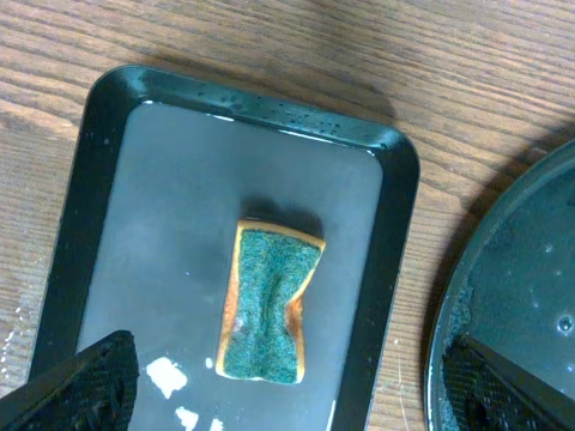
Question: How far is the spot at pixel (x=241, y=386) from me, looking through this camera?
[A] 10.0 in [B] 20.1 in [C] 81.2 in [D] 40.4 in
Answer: A

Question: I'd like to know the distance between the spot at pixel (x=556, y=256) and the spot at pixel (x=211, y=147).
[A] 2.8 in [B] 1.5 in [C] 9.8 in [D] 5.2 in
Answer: C

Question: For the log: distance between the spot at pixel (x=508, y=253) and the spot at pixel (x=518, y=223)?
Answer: 0.9 in.

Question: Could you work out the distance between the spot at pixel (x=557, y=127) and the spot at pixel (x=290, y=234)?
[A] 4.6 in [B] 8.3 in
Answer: B

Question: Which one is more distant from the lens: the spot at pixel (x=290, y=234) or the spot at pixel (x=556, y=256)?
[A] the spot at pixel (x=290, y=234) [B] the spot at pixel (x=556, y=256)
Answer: B

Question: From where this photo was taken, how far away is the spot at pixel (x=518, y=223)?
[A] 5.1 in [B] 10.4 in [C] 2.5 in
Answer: B

